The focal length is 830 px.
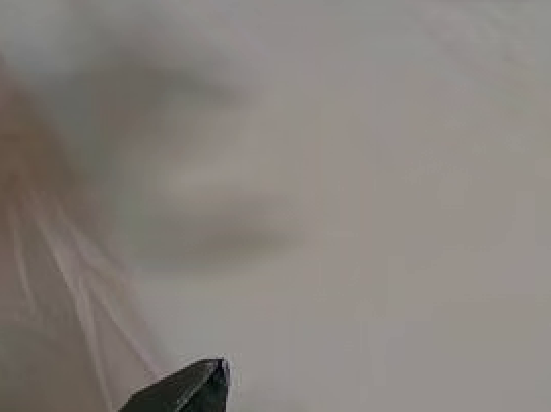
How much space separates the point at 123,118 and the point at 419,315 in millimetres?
155

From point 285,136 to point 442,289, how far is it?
10.2 cm

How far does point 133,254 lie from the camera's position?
1.111 feet

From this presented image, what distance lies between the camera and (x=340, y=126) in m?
0.40

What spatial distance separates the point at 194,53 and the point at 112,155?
0.07m

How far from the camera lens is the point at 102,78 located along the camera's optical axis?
0.39m

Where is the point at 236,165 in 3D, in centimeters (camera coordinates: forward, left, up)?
(37.3, 1.6, 1.8)

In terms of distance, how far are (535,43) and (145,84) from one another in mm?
239

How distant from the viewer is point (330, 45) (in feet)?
1.44

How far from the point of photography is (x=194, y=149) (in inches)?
14.70

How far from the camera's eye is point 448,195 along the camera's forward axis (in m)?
0.40

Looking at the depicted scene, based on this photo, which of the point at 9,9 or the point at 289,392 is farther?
the point at 9,9

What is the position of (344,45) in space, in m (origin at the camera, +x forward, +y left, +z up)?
(0.441, -0.037, 0.084)

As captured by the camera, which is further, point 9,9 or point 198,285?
point 9,9

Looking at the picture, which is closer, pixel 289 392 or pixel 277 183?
pixel 289 392

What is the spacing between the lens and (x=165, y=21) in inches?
16.44

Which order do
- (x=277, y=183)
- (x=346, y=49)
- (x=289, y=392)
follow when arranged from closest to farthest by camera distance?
(x=289, y=392)
(x=277, y=183)
(x=346, y=49)

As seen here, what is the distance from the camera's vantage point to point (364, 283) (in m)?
0.35

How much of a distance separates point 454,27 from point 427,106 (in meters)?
0.07

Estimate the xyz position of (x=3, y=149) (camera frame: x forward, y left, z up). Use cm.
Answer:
(37.5, 11.4, 2.3)

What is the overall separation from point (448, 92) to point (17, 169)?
0.22 meters

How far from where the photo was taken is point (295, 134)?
1.289 ft

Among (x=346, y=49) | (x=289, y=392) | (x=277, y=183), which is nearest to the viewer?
(x=289, y=392)
